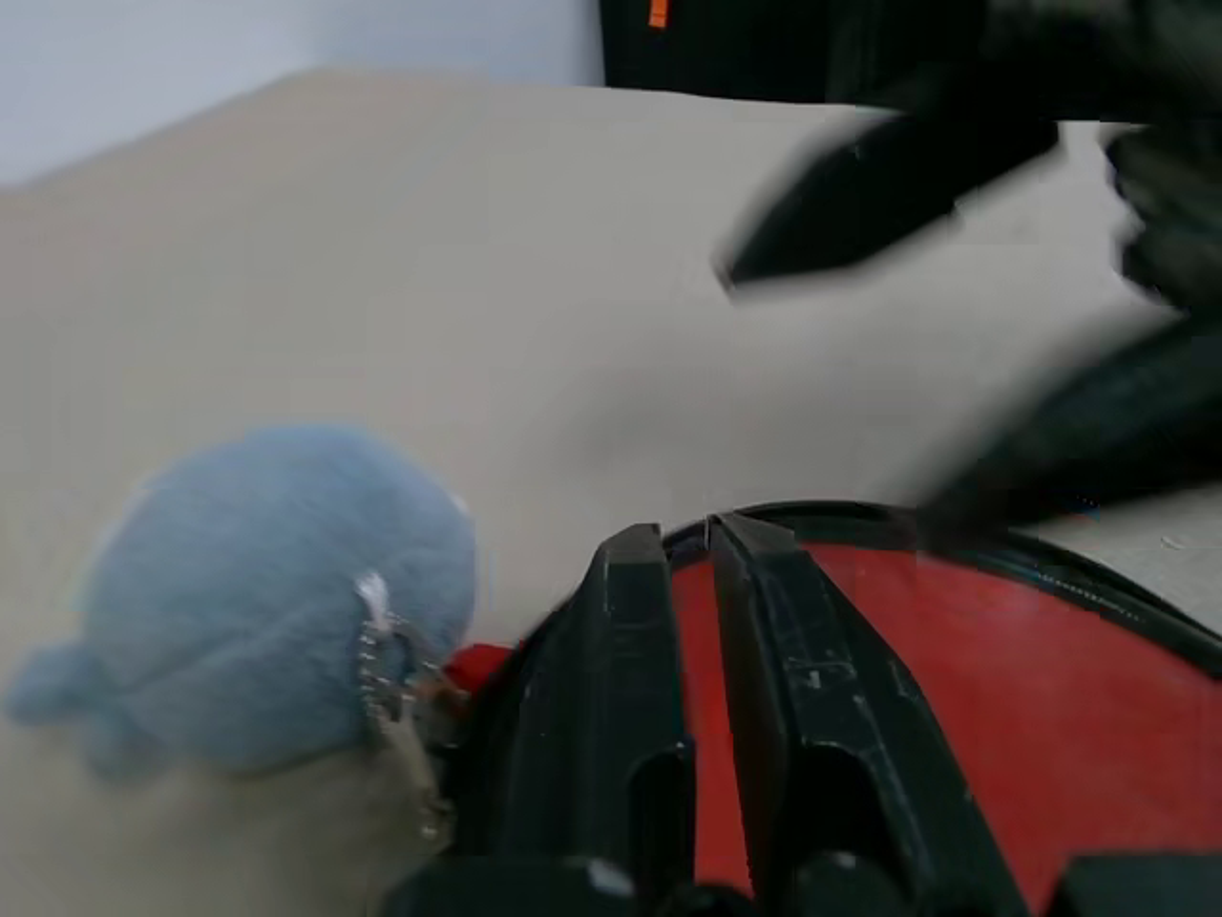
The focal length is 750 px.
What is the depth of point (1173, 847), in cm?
14.1
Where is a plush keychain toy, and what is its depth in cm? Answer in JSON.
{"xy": [256, 581], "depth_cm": 14.5}
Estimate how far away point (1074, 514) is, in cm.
10.1
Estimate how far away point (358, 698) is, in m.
0.159
